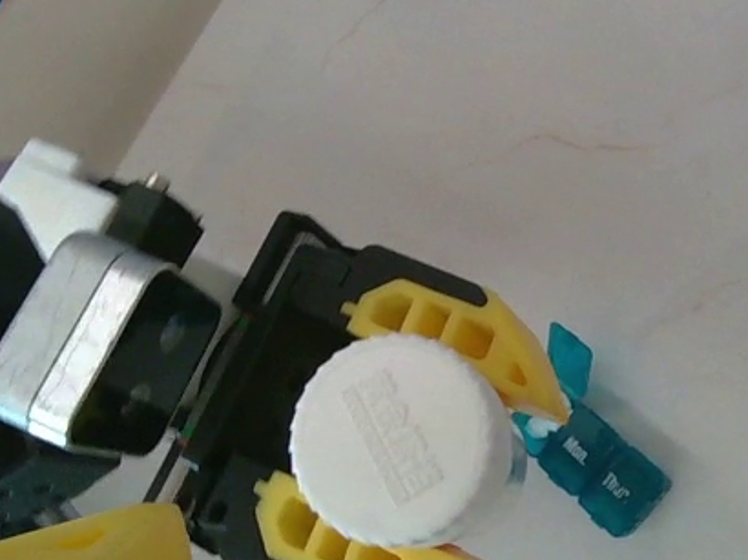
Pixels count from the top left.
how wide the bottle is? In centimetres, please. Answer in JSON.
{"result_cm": 4.3}

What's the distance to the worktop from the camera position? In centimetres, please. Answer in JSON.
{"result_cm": 41.6}

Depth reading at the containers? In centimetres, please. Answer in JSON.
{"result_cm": 35.7}

